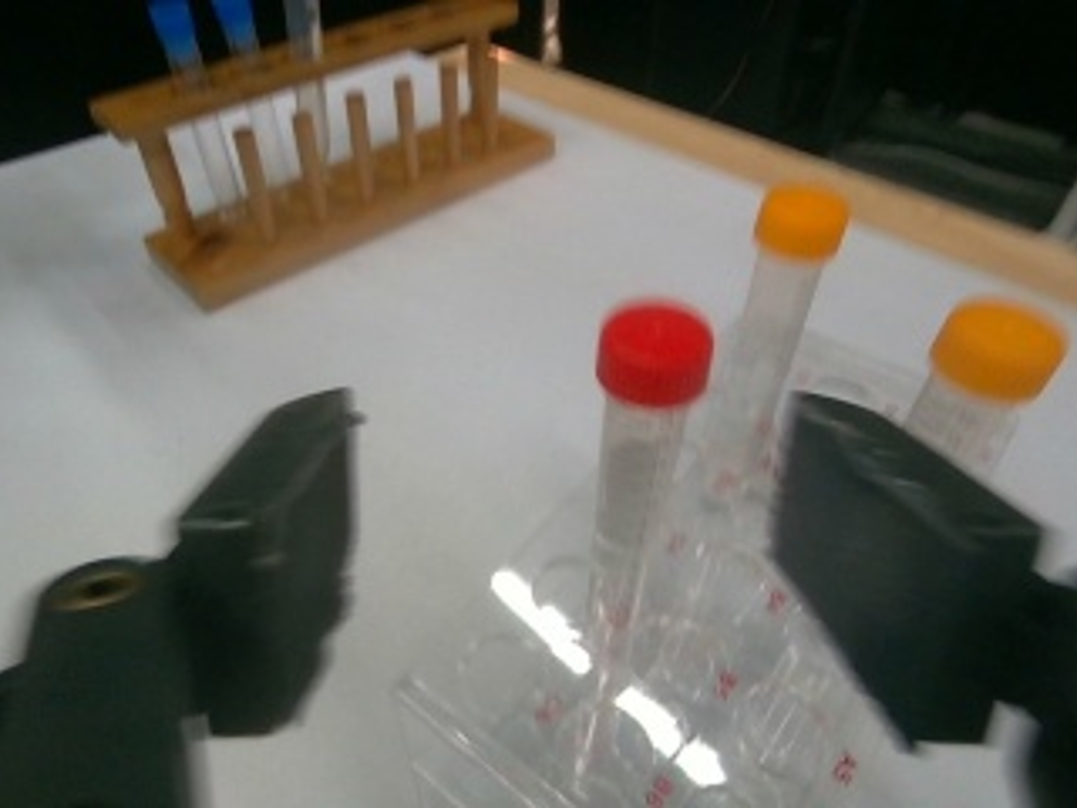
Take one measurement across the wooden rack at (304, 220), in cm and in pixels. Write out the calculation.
Actual size ≈ 19.2 cm
Opposite edges: (158, 202), (496, 98)
Size in pixels = √((496 − 158)² + (202 − 98)²) = 354 px
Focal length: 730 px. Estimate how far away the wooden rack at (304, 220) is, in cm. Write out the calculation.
Distance from the camera = focal length × actual size / size in pixels = 730 × 19.2 / 354 = 39.6 cm
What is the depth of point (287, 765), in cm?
20.1
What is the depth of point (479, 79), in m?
0.437
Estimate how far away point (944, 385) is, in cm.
14.7
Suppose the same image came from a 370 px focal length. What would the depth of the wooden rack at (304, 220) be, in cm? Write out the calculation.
Distance from the camera = focal length × actual size / size in pixels = 370 × 19.2 / 354 = 20.1 cm
